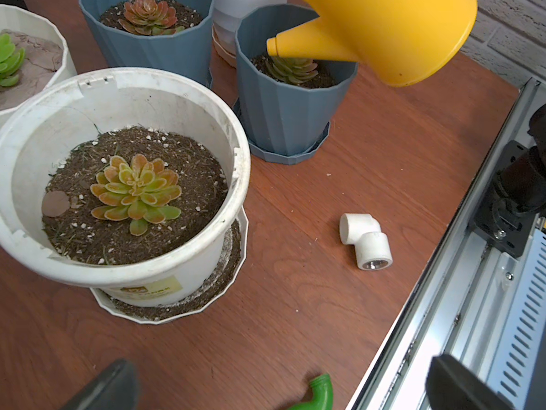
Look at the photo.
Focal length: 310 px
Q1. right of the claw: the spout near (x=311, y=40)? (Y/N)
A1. Y

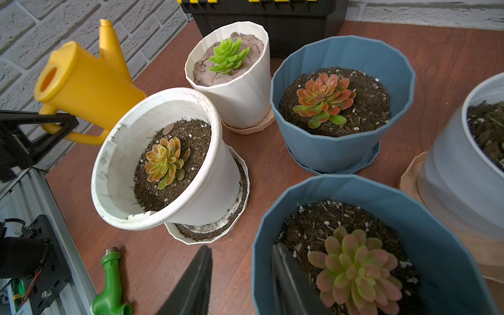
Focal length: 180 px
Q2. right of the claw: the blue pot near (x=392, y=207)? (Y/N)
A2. Y

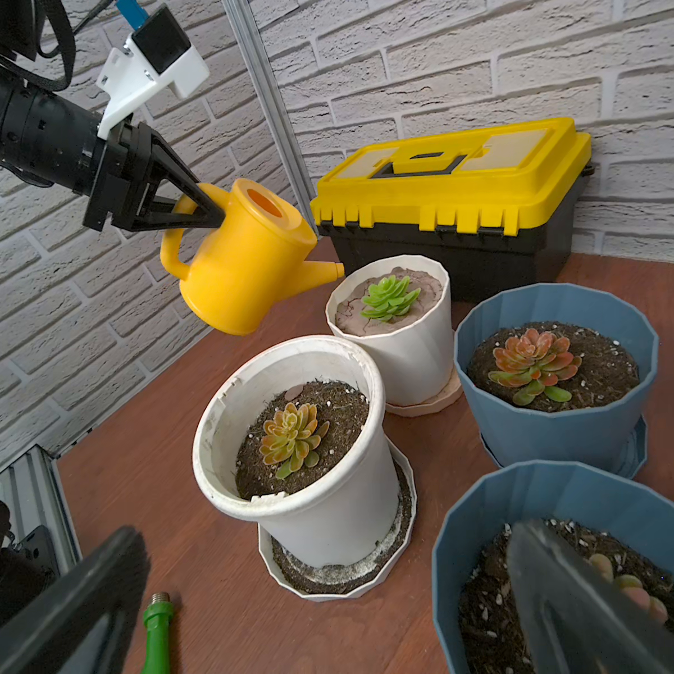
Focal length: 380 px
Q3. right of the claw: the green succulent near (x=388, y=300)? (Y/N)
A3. Y

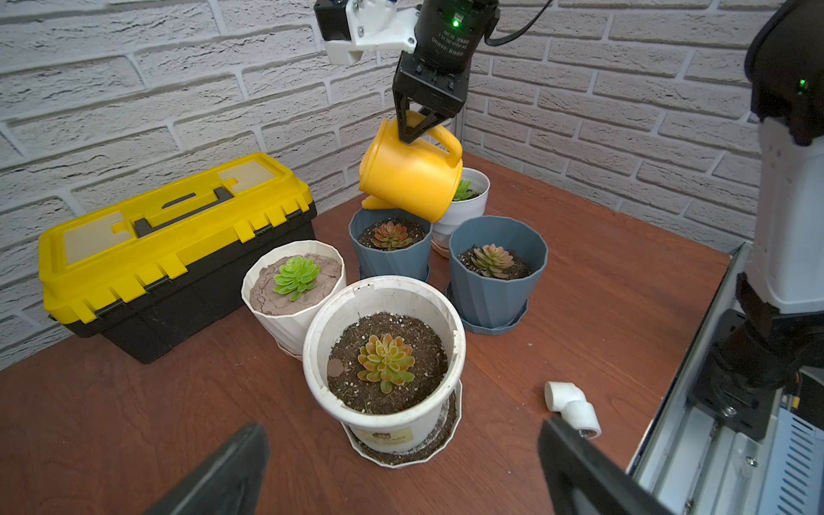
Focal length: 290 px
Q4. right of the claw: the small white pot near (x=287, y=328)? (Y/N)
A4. N

